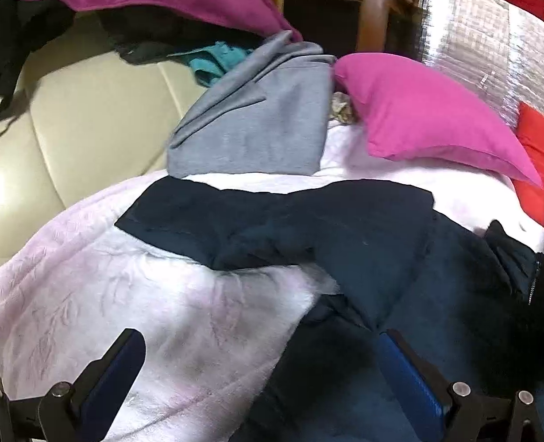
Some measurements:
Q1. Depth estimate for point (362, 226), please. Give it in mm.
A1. Approximately 202 millimetres.

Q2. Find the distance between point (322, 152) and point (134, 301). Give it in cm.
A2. Best guess: 36.4 centimetres.

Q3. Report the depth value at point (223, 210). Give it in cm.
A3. 28.8 centimetres or so.

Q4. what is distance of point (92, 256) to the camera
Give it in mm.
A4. 261 millimetres.

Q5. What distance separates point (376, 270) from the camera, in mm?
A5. Close to 176 millimetres.

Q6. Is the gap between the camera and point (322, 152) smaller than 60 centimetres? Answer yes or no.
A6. Yes

